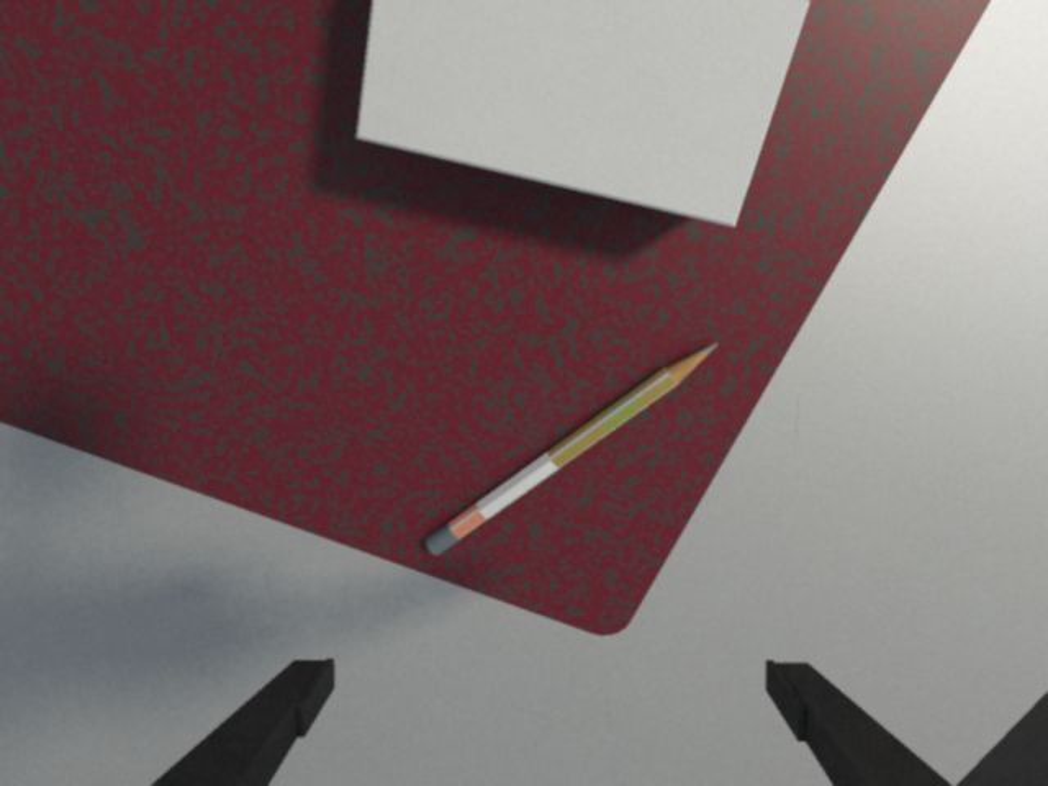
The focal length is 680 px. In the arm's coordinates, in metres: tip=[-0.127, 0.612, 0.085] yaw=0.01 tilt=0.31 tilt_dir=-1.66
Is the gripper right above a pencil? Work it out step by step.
Pencil: at (565, 452)
Where the gripper would land: (555, 436)
Error right in the picture: about 0.004 m
Error up in the picture: about -0.003 m
Picture right, in the arm's axes = (cos(yaw), sin(yaw)) = (cos(0.01), sin(0.01)) = (1.000, 0.010)
Picture up, in the arm's axes = (-sin(yaw), cos(yaw)) = (-0.010, 1.000)
Move = error right * picture right + error up * picture up = 0.004 * (1.000, 0.010) + (-0.003) * (-0.010, 1.000) = (0.004, -0.003) m
Target = tip + move = (-0.127, 0.612) + (0.004, -0.003) = (-0.123, 0.609) m
Length of the move = sqrt(0.004^2 + (-0.003)^2) = 0.005 m
Lined up (within 0.02 m)? 0.005 < 0.02, so yes
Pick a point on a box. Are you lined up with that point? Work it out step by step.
Box: at (585, 92)
Where the gripper would land: (555, 436)
Error right in the picture: about 0.008 m
Error up in the picture: about 0.114 m
Picture right, in the arm's axes = (cos(yaw), sin(yaw)) = (cos(0.01), sin(0.01)) = (1.000, 0.010)
Picture up, in the arm's axes = (-sin(yaw), cos(yaw)) = (-0.010, 1.000)
Move = error right * picture right + error up * picture up = 0.008 * (1.000, 0.010) + 0.114 * (-0.010, 1.000) = (0.007, 0.114) m
Target = tip + move = (-0.127, 0.612) + (0.007, 0.114) = (-0.120, 0.726) m
Length of the move = sqrt(0.007^2 + 0.114^2) = 0.114 m
Lined up (within 0.02 m)? 0.114 >= 0.02, so no
